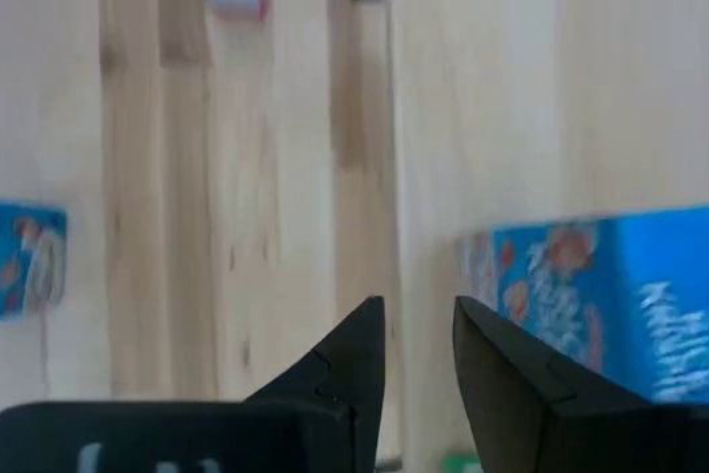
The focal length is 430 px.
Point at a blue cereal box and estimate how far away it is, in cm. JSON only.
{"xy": [5, 235], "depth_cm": 25.9}
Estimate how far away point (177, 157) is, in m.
0.336
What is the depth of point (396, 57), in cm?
21.3
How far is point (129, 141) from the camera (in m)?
0.331
